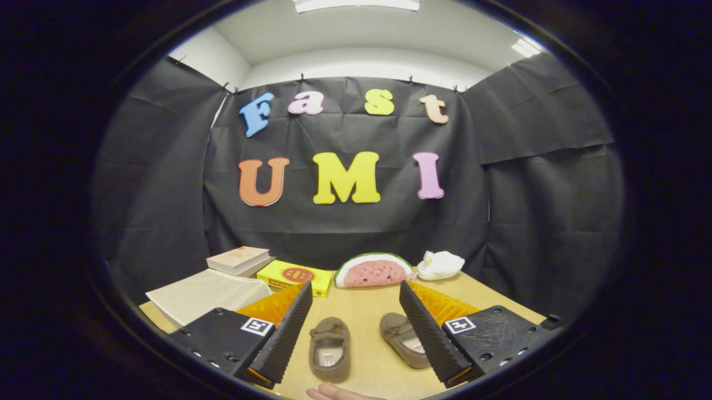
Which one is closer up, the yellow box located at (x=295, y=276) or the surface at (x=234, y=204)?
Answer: Looking at the yellow box located at (x=295, y=276) and the surface at (x=234, y=204), the camera sits closer to the yellow box located at (x=295, y=276).
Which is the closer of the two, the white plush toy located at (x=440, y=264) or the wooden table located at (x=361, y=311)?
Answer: The white plush toy located at (x=440, y=264) and the wooden table located at (x=361, y=311) differ in depth, and the closer of them is the wooden table.
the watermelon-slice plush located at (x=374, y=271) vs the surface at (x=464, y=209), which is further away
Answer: Of the two, the watermelon-slice plush located at (x=374, y=271) and the surface at (x=464, y=209), the farther is the surface at (x=464, y=209).
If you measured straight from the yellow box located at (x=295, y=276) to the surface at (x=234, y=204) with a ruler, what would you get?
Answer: The distance from the yellow box located at (x=295, y=276) to the surface at (x=234, y=204) is 26.9 inches.
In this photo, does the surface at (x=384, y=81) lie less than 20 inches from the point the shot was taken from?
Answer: no
